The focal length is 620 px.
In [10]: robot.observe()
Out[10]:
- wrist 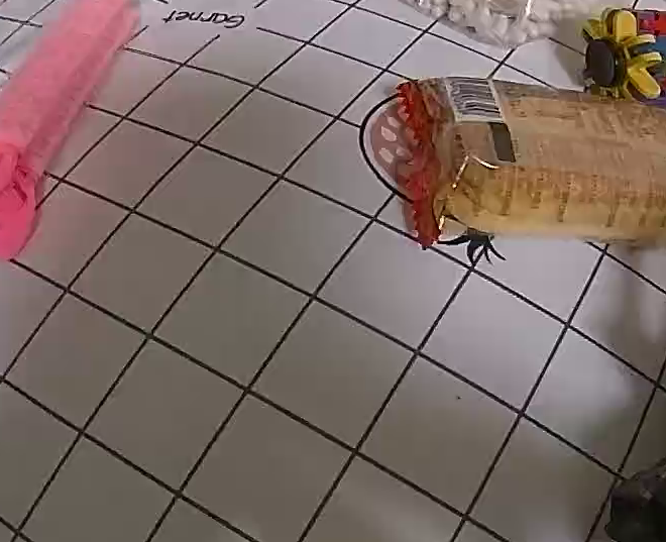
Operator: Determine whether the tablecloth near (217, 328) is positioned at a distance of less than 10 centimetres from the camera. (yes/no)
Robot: no
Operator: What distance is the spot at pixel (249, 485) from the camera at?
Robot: 13.3 centimetres.
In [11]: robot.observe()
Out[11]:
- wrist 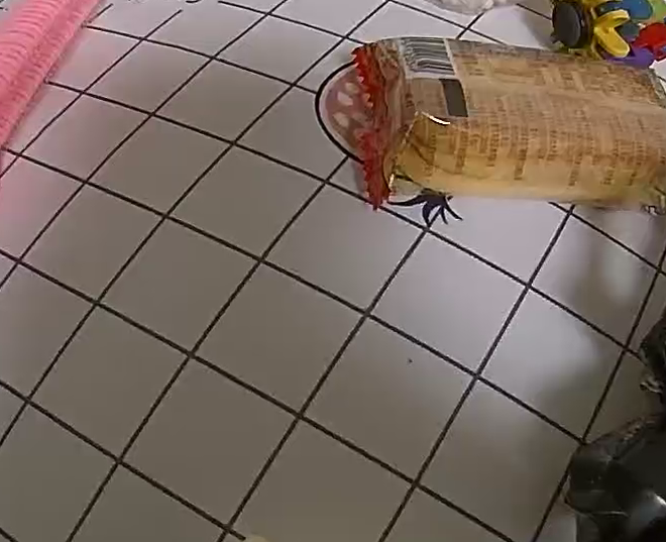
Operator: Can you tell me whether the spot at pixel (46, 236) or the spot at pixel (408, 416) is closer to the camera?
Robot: The spot at pixel (408, 416), by the look of it.
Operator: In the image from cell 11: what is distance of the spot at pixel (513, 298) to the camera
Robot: 15.1 centimetres, roughly.
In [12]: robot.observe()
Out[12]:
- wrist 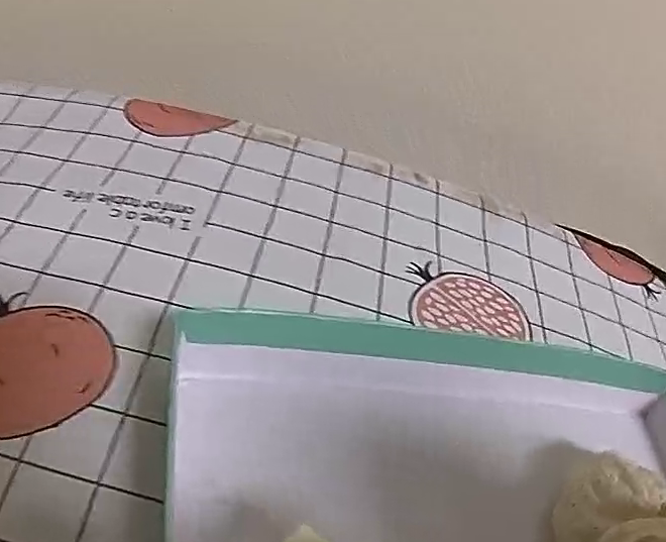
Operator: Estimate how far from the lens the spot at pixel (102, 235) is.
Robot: 27.5 centimetres, roughly.
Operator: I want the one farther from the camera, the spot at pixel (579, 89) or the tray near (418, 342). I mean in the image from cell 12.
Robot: The farther one is the spot at pixel (579, 89).
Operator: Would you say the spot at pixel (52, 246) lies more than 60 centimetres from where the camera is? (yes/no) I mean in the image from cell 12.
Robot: no
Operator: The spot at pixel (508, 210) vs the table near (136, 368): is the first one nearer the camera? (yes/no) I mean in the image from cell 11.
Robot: no
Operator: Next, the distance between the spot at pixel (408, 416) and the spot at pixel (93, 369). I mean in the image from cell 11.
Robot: Roughly 7.5 centimetres.
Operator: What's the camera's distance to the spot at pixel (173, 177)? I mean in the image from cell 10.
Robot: Estimated at 17.8 centimetres.
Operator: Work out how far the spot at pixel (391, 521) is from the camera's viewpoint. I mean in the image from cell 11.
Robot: Approximately 12.3 centimetres.
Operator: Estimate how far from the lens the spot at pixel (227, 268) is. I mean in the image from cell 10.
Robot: 16.2 centimetres from the camera.
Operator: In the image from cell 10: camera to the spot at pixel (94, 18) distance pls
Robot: The depth is 18.8 centimetres.
